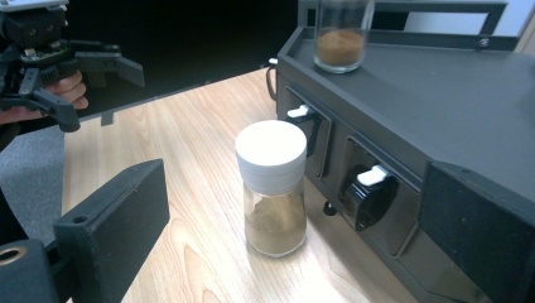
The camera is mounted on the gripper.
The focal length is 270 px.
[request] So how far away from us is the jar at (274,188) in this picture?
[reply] 239 mm.
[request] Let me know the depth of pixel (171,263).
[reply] 310 mm.
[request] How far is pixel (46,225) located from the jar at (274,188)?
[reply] 1351 mm.
